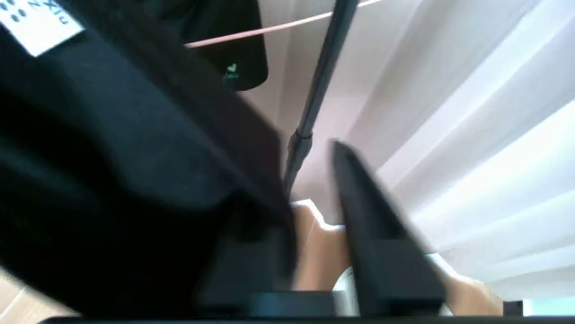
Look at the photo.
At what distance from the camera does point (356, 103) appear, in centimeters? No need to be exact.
73 centimeters.
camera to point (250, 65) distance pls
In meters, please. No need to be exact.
0.65 meters.
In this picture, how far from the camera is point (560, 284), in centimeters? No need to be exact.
95 centimeters.
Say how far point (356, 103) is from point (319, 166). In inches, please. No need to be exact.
13 inches.
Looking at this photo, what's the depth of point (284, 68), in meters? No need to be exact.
0.73 meters.
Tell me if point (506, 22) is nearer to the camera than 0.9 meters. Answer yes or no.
Yes.
